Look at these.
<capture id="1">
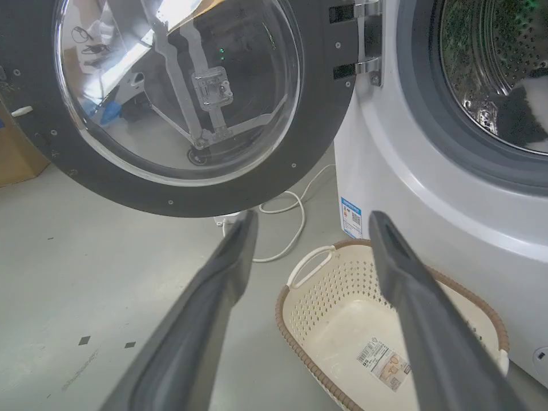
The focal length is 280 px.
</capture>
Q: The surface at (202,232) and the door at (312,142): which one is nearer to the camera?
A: The door at (312,142)
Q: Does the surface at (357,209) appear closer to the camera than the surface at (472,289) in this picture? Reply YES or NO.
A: NO
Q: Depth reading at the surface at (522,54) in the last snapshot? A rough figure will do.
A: Approximately 19 in
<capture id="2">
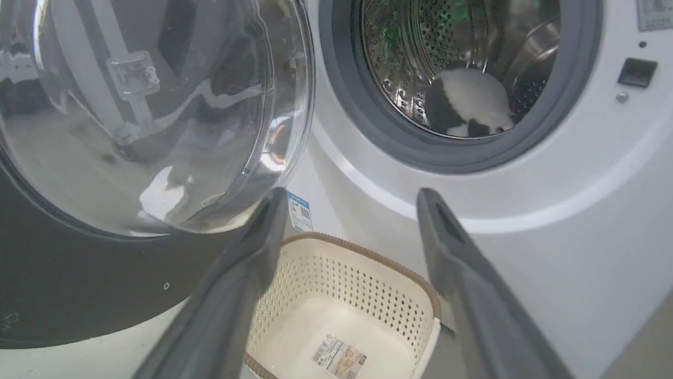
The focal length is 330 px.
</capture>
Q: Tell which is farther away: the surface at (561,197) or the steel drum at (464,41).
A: The steel drum at (464,41)
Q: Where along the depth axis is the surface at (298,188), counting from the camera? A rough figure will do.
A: Approximately 27 in
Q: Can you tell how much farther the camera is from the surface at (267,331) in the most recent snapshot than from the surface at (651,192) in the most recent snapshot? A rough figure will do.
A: Approximately 13 in
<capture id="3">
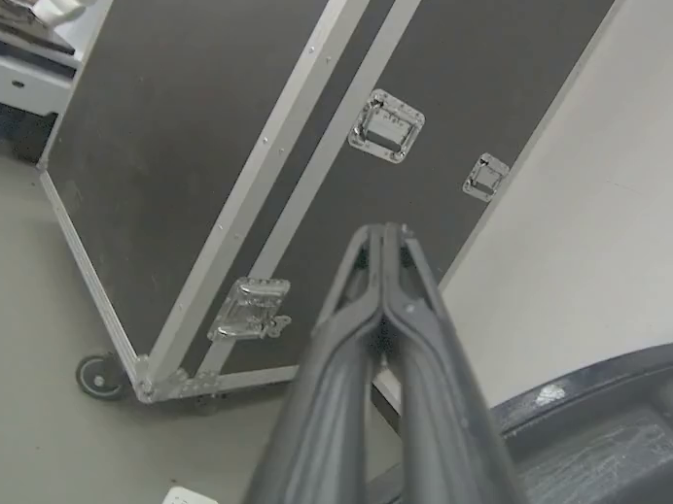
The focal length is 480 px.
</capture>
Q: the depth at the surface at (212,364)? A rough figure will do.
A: Approximately 35 in
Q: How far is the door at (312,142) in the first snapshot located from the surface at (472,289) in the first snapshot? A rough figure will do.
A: Approximately 14 in
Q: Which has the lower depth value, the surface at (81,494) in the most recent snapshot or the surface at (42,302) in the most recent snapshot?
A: The surface at (81,494) in the most recent snapshot
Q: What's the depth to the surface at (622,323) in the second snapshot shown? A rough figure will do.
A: Approximately 13 in
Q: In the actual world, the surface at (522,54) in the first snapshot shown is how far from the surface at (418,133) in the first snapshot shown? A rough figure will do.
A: Approximately 13 in
